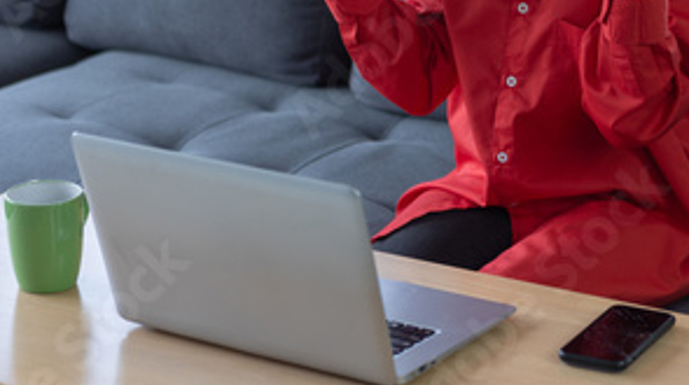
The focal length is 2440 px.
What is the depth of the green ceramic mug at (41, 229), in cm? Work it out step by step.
Edges: (46, 179), (46, 294)
Real size parallel to the image plane ≈ 11.3 cm
Size in the image = 294 - 179 = 115 px
Depth = focal length × real size / size in the image = 2440 × 11.3 / 115 = 239.8 cm
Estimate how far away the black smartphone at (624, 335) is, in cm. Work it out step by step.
Edges: (559, 358), (675, 318)
Real size parallel to the image plane ≈ 11.3 cm
Size in the image = √((675 - 559)² + (358 - 318)²) = 123 px
Depth = focal length × real size / size in the image = 2440 × 11.3 / 123 = 224.2 cm
